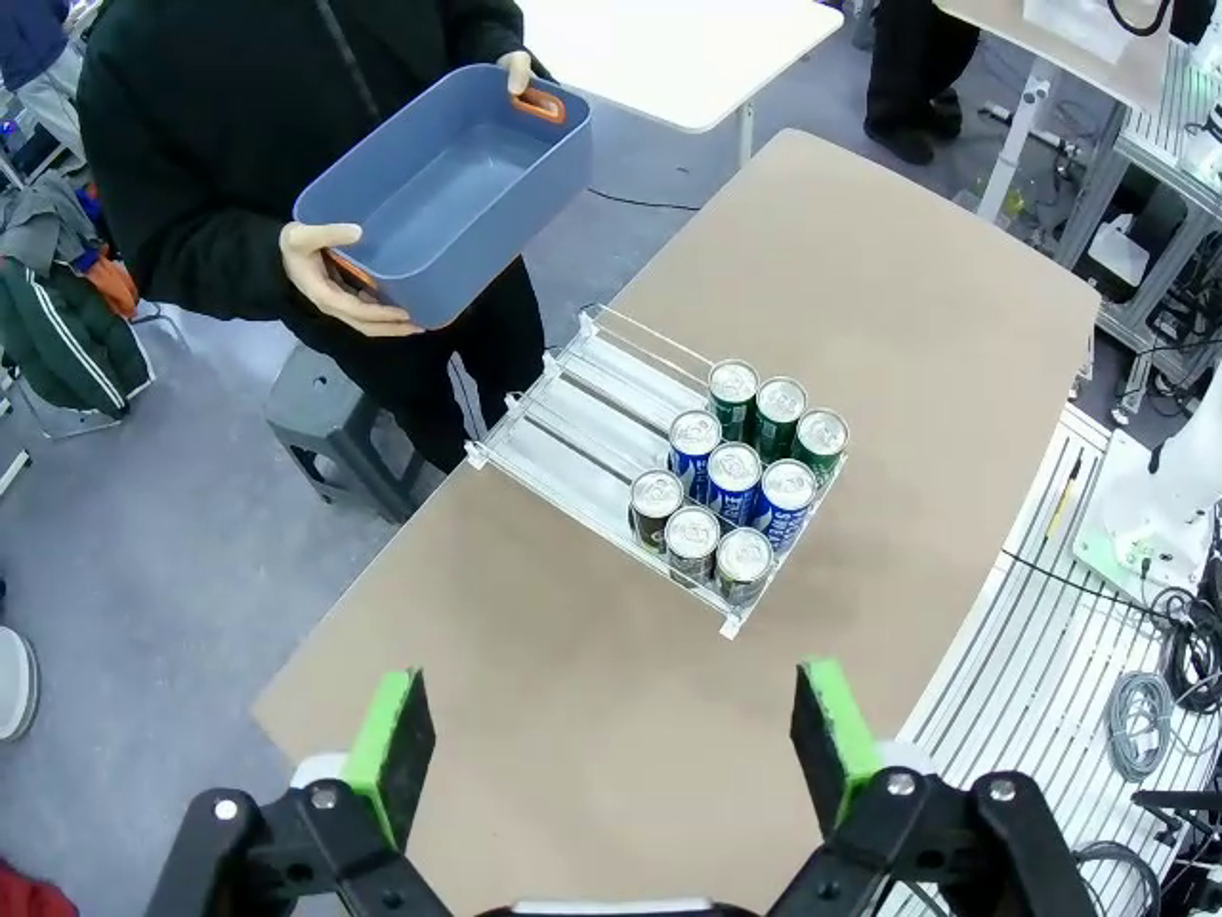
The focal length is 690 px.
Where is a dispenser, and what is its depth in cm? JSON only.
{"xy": [569, 405], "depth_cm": 84.8}
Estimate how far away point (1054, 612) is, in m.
0.799
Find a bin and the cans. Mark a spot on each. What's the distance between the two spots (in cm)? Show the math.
Bin: pixel (449, 188), depth ≈ 69.1 cm
Cans: pixel (736, 503), depth ≈ 65.6 cm
Difference in the image plane ≈ 45.0 cm
Depth difference = 69.1 - 65.6 = 3.5 cm
Distance = √(difference in the image plane² + depth difference²) = √(45.0² + 3.5²) = 45.1 cm
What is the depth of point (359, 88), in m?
0.621
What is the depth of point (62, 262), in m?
1.488
